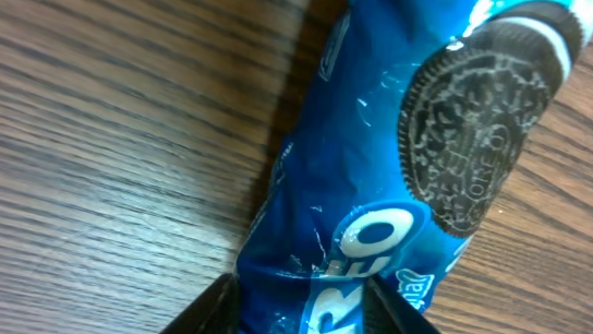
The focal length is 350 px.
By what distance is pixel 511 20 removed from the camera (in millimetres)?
63

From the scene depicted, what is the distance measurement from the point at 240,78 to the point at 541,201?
0.108 m

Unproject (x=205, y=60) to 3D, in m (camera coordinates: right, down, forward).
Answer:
(-0.023, -0.027, 0.089)

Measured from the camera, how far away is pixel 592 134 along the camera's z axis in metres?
0.112

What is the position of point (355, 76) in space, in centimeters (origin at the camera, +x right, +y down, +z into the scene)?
(1.2, -1.8, 7.1)

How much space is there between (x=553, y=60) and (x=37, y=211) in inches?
5.18

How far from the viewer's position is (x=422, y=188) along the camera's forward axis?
0.246 feet

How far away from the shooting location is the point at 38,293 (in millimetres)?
109

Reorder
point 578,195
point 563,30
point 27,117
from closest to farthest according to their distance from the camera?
point 563,30, point 27,117, point 578,195

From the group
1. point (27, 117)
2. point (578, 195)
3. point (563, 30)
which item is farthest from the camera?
point (578, 195)

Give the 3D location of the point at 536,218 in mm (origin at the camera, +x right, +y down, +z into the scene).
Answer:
(84, 18, 122)

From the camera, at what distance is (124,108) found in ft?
0.300

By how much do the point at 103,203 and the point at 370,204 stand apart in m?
0.075

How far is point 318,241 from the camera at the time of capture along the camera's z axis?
0.080 meters

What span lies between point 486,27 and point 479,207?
3.9 cm

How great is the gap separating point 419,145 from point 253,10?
5.1 centimetres

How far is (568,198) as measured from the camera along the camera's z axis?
4.74 inches

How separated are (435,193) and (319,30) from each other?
49 millimetres

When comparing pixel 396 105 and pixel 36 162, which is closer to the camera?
pixel 396 105

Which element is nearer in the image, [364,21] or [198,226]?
[364,21]

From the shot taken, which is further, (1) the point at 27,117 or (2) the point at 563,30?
(1) the point at 27,117

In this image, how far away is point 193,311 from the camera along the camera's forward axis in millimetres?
72

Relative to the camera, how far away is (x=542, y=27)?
0.065m
